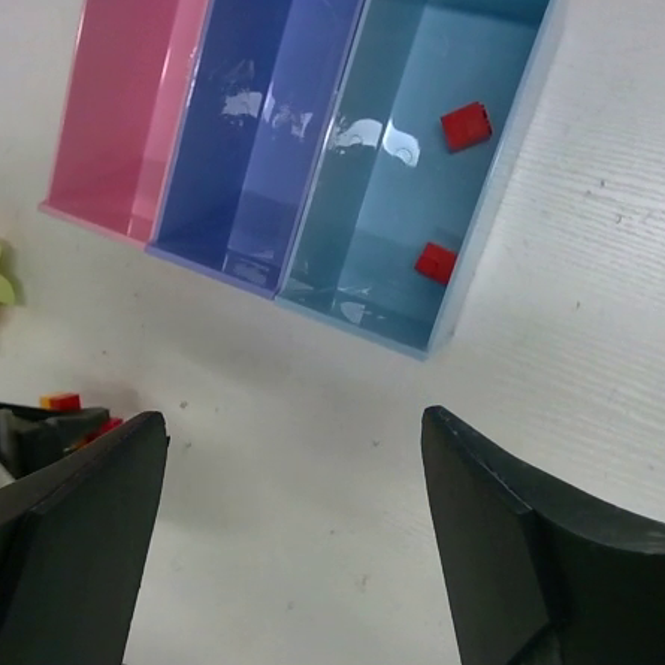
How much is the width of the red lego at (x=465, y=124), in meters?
0.020 m

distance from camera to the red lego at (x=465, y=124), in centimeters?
28.3 cm

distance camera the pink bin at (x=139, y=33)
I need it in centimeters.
33.1 cm

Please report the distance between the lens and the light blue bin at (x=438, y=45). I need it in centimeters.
29.7 cm

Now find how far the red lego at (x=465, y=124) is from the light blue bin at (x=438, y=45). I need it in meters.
0.049 m

